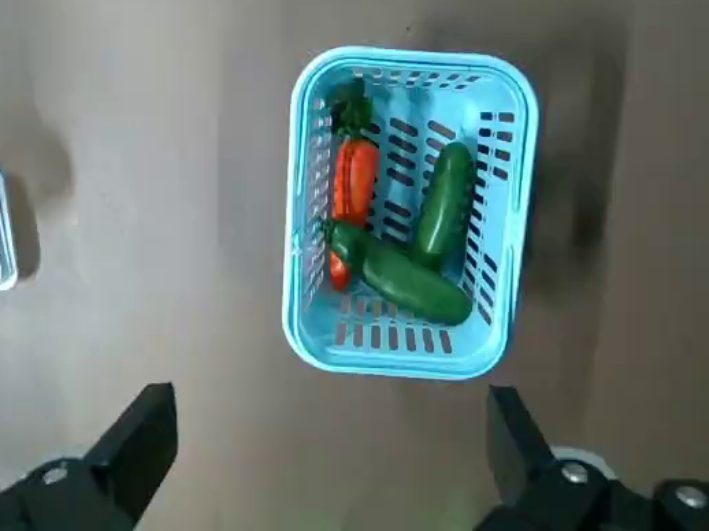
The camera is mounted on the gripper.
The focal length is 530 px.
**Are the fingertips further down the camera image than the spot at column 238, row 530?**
No.

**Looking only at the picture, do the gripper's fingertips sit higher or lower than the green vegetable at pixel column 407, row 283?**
Lower.

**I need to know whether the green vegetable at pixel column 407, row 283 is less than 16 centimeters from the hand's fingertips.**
No.

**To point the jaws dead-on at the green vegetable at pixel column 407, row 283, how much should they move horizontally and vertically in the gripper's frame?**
Right 4.9 centimeters / down 6.6 centimeters.

